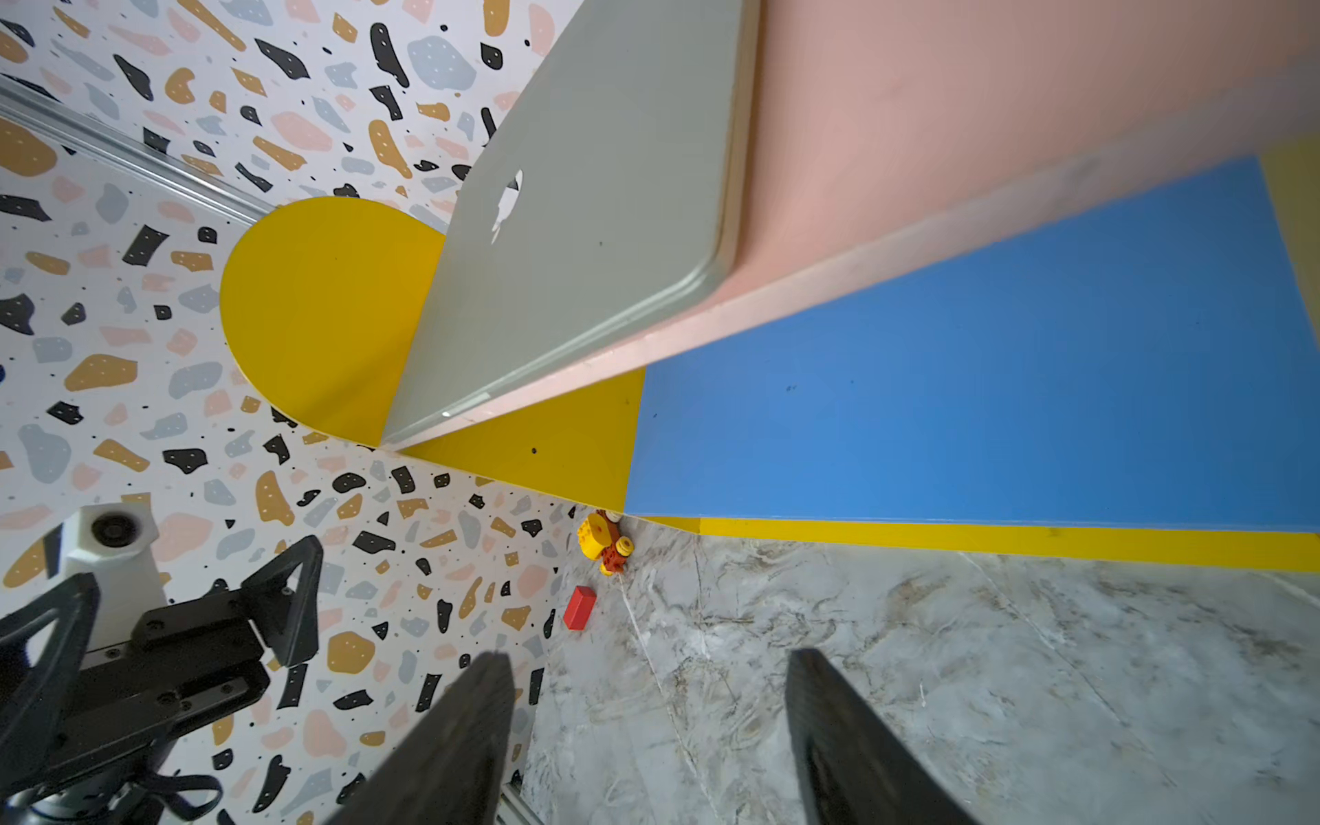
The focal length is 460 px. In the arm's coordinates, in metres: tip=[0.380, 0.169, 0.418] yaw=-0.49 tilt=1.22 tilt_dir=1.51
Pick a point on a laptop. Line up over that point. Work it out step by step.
Laptop: pixel (586, 235)
Spot straight below the gripper: (1089, 708)
Offset right in the image: about -0.009 m
Offset up in the image: about 0.117 m
Image right, in the arm's axes = (cos(yaw), sin(yaw)) = (cos(-0.49), sin(-0.49)) = (0.882, -0.471)
Image up, in the arm's axes = (-sin(yaw), cos(yaw)) = (0.471, 0.882)
Move = offset right * image right + offset up * image up = -0.009 * (0.882, -0.471) + 0.117 * (0.471, 0.882) = (0.047, 0.107) m
New position = tip + move = (0.380, 0.169) + (0.047, 0.107) = (0.427, 0.276) m
Length of the move = sqrt(0.047^2 + 0.107^2) = 0.117 m
Lined up already (within 0.02 m)? 0.117 >= 0.02, so no
